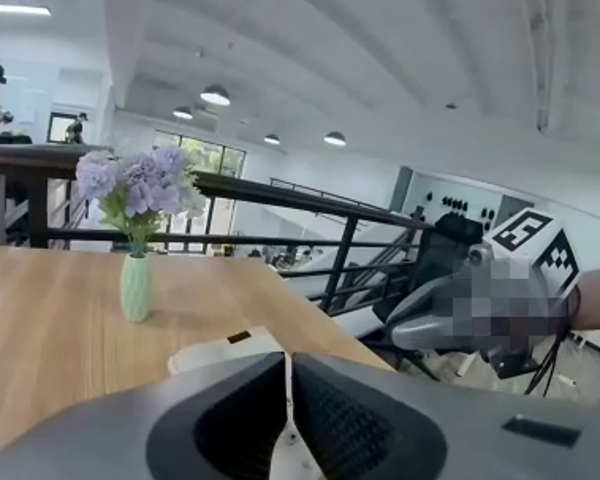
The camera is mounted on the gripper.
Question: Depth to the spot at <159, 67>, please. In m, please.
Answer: Approximately 4.18 m.

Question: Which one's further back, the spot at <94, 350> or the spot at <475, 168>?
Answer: The spot at <475, 168> is further.

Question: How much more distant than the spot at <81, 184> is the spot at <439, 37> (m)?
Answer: Looks like 2.37 m.

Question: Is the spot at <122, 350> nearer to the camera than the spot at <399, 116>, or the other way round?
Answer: Looks like the spot at <122, 350>.

